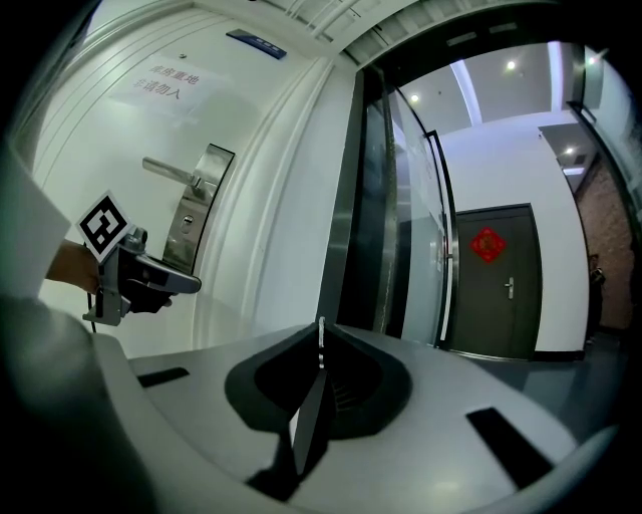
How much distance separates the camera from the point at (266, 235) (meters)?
0.308 m.
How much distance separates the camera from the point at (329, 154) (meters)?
0.471 m.
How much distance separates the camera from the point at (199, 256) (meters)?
0.259 m.
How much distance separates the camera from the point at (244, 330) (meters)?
0.269 m.
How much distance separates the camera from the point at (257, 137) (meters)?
0.316 m.
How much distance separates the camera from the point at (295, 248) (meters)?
0.373 m.
